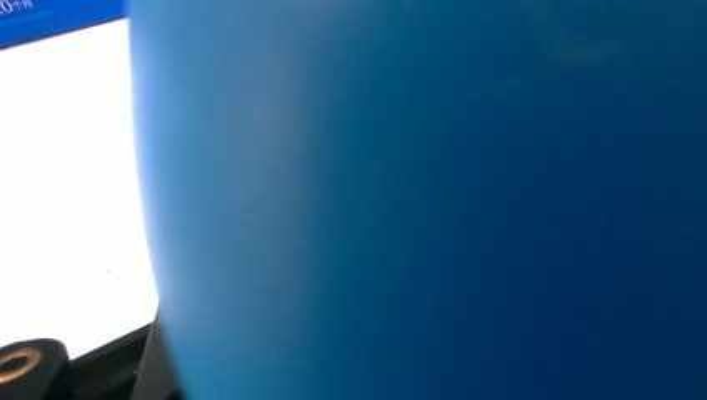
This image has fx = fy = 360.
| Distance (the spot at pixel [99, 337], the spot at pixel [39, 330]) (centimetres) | 2.9 |
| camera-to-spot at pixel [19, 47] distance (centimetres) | 31.9 |
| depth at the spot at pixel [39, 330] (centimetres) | 16.6 |
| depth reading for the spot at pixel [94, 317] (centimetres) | 17.0 |
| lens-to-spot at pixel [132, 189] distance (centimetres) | 21.9 |
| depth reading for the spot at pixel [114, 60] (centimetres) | 30.6 |
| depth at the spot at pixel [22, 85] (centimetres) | 28.4 |
